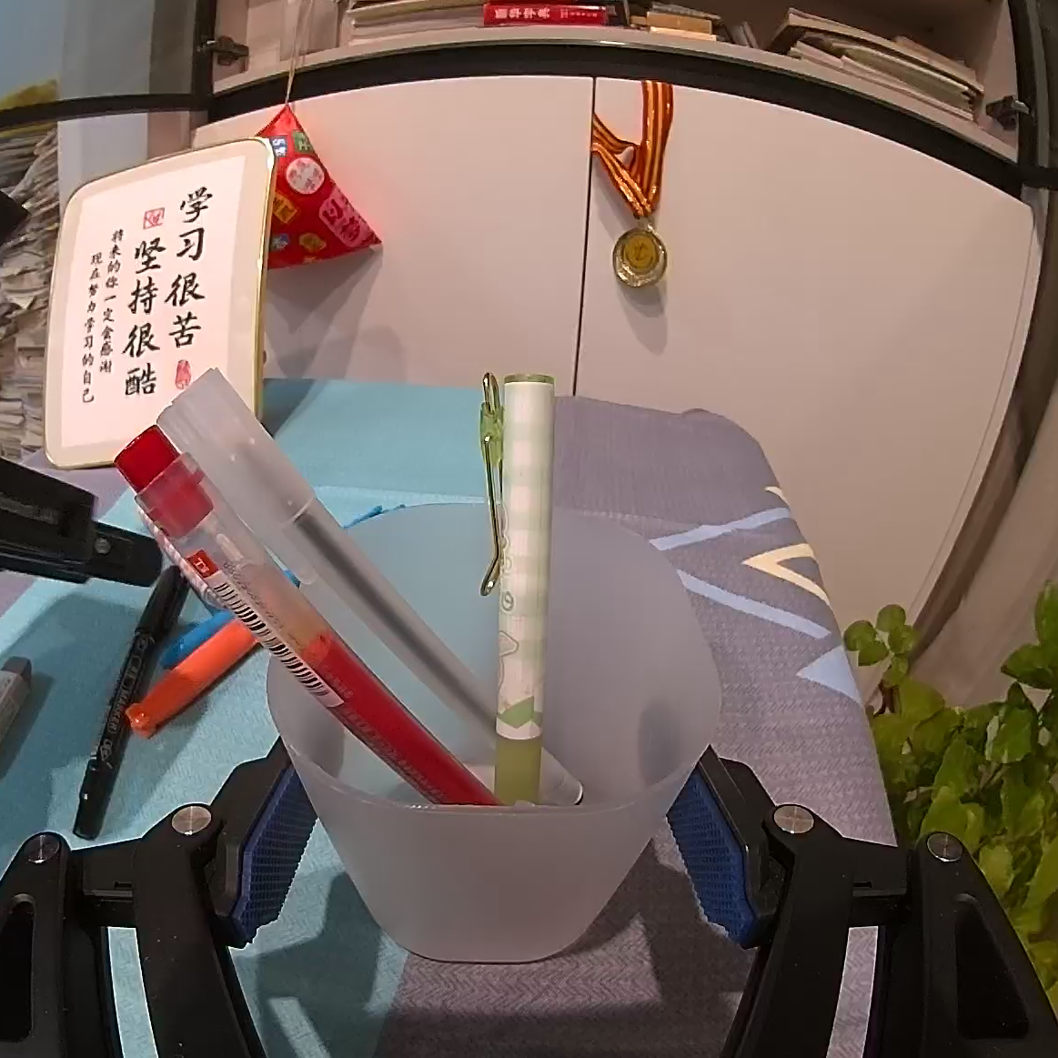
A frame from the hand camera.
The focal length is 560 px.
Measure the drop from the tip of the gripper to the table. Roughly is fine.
5 centimeters
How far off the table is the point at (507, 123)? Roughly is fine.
24 centimeters
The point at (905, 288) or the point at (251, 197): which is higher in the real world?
the point at (251, 197)
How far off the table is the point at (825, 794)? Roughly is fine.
0 centimeters
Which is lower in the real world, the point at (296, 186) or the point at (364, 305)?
the point at (364, 305)
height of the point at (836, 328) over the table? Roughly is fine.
7 centimeters
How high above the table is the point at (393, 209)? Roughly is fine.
15 centimeters
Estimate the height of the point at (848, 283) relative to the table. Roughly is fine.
13 centimeters
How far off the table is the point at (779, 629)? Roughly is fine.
0 centimeters
